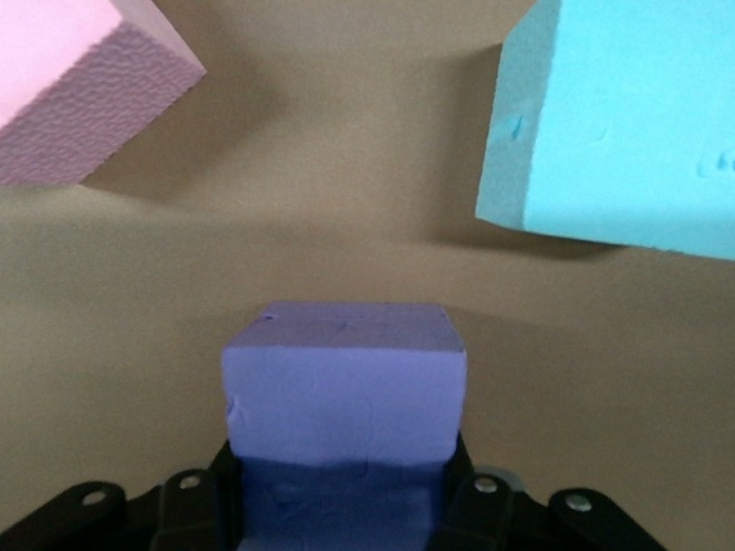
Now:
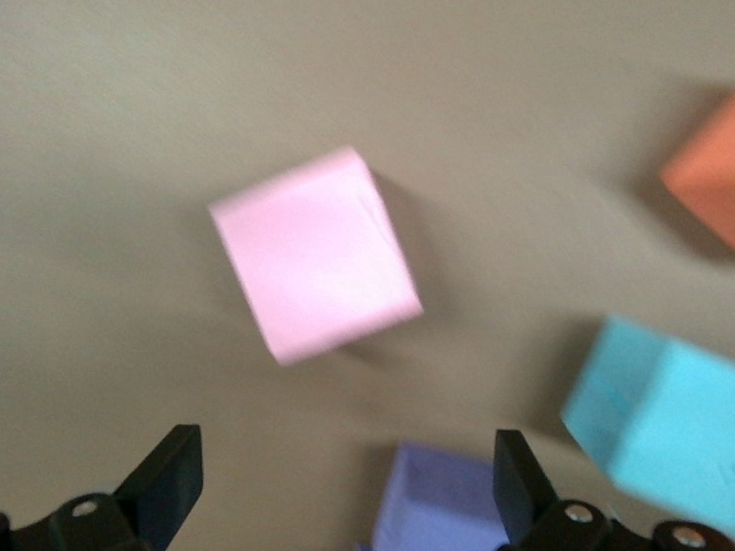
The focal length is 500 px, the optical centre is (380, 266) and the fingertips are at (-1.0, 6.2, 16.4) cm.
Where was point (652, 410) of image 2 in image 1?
[554, 82]
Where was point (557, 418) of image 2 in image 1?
[475, 219]
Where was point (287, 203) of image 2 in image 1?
out of view
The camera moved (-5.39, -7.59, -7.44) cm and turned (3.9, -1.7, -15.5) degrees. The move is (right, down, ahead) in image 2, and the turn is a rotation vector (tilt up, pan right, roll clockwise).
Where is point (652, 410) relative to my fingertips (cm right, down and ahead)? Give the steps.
Same point in image 1: (554, 82)
Lens distortion: small
Corrected for the turn = (554, 82) rotated by (-3.9, 1.7, 15.5) degrees = (605, 172)
Parallax in y = 172 − 410 = -238 px
Pixels from centre = 172 − 266 = -94 px
Depth = (focal length × move down − pixels from centre × move ahead) / parallax = (500 × (-7.59) − (-94) × (-7.44)) / (-238) = (-3795 − 699.36) / (-238) = -4494.36 / (-238) = 18.9 cm
Right of the camera = (x − centre x) × depth / focal length = (652 − 380) × 18.9 / 500 = 10.3 cm
Down from the camera = (y − centre y) × depth / focal length = (410 − 266) × 18.9 / 500 = 5.4 cm
Offset = (right, down, depth) − fingertips = (10.3, 5.4, 18.9) − (-1.0, 6.2, 16.4) = (11.3, -0.8, 2.5) cm
Would the fingertips close on that exact spot? no
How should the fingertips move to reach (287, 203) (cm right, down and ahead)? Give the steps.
Same point in image 1: out of view, so can't triangulate
Estimated depth ≈ 18.7 cm
Right of the camera = (x − centre x) × depth / focal length = (287 − 380) × 18.7 / 500 = -3.5 cm
Down from the camera = (y − centre y) × depth / focal length = (203 − 266) × 18.7 / 500 = -2.4 cm
Offset = (right, down, depth) − fingertips = (-3.5, -2.4, 18.7) − (-1.0, 6.2, 16.4) = (-2.5, -8.6, 2.3) cm
Would the fingertips close on that exact spot? no
